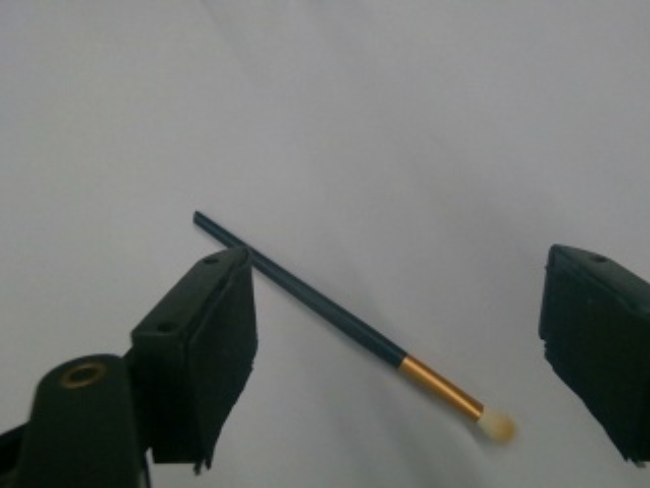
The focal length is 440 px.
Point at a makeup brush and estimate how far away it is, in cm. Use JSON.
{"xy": [492, 421], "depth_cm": 16.1}
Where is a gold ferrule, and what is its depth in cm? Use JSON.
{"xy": [415, 371], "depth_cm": 16.8}
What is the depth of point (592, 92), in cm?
22.1
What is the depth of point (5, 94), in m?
0.216
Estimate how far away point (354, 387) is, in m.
0.173
